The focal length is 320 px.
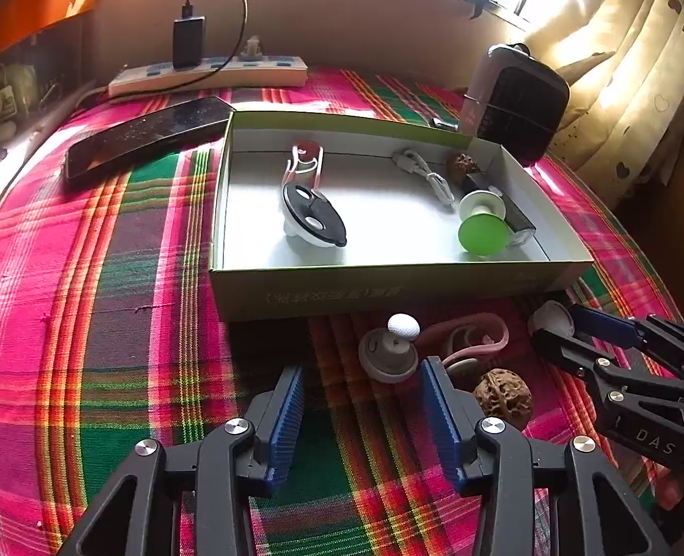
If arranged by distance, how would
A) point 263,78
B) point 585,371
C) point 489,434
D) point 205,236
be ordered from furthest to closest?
point 263,78 → point 205,236 → point 585,371 → point 489,434

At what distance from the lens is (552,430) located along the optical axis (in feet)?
0.419

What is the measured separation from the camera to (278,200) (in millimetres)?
189

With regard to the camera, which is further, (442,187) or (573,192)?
(573,192)

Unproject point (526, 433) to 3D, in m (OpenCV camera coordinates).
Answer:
(0.092, 0.079, 0.125)

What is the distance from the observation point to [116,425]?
9.5 cm

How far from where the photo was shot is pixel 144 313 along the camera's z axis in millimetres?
129

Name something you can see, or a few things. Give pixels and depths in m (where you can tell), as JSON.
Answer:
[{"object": "black charger", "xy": [187, 41], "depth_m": 0.264}, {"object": "white cable", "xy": [426, 174]}, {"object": "dark phone", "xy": [147, 137], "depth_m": 0.201}, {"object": "white power strip", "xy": [267, 73], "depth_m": 0.316}]

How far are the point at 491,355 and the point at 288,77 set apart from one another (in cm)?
37.0

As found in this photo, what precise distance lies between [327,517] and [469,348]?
94 millimetres

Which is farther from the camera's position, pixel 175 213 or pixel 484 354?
pixel 175 213

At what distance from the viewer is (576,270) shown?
6.93 inches

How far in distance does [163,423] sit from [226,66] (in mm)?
373

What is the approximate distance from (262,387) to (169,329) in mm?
51

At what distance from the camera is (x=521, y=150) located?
29.3cm

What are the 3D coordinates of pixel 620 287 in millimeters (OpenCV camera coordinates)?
(280, 8, 227)

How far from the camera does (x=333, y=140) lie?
22.6 centimetres

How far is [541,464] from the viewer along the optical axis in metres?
0.058
